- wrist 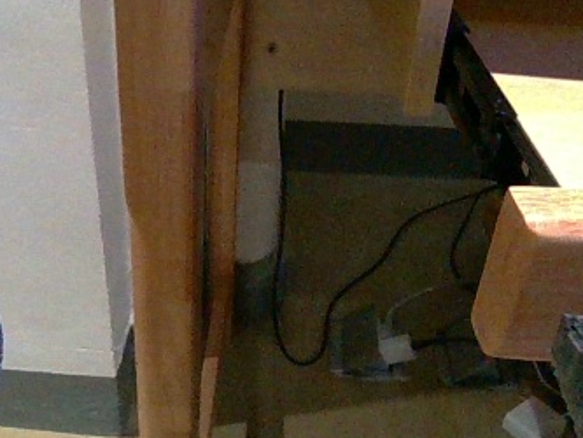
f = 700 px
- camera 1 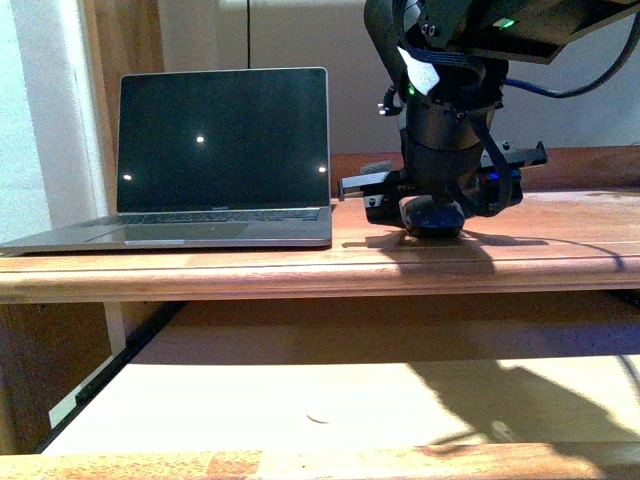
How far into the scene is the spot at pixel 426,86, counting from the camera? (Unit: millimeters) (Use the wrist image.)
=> 317
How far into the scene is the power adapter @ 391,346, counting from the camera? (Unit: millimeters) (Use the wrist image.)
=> 1092
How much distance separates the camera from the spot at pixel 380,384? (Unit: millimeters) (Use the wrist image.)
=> 1054
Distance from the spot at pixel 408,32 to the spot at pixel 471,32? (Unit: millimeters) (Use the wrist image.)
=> 40
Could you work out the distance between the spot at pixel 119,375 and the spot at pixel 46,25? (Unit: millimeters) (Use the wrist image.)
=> 450
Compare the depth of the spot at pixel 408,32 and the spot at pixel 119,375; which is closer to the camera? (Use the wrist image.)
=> spot at pixel 408,32
